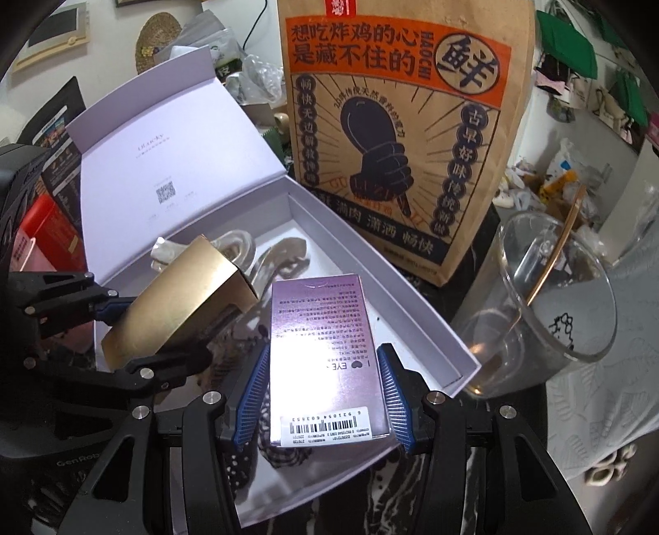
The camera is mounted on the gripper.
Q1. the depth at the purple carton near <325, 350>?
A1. 11.5 cm

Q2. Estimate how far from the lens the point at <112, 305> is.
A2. 11.2 cm

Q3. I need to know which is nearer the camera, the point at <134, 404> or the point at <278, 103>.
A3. the point at <134, 404>

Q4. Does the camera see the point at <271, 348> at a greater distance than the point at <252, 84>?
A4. no

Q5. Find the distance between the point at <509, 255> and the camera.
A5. 11.4 cm

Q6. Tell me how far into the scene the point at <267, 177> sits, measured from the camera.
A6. 21.6 cm

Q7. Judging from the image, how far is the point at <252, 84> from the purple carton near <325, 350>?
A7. 38.2 cm

